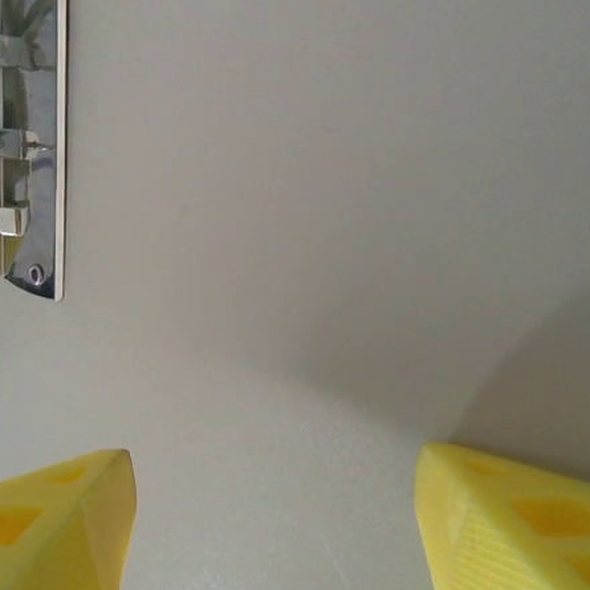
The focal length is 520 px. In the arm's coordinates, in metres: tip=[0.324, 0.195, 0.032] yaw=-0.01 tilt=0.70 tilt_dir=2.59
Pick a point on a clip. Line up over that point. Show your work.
Clip: at (0, 116)
Spot straight below the gripper: (320, 440)
Offset right in the image ≈ -0.103 m
Offset up in the image ≈ 0.078 m
Image right, in the arm's axes = (cos(yaw), sin(yaw)) = (cos(-0.01), sin(-0.01)) = (1.000, -0.010)
Image up, in the arm's axes = (-sin(yaw), cos(yaw)) = (0.010, 1.000)
Move = offset right * image right + offset up * image up = -0.103 * (1.000, -0.010) + 0.078 * (0.010, 1.000) = (-0.102, 0.079) m
New position = tip + move = (0.324, 0.195) + (-0.102, 0.079) = (0.222, 0.274) m
Length of the move = sqrt((-0.102)^2 + 0.079^2) = 0.129 m
Lined up before the move (within 0.02 m)? 0.129 >= 0.02, so no
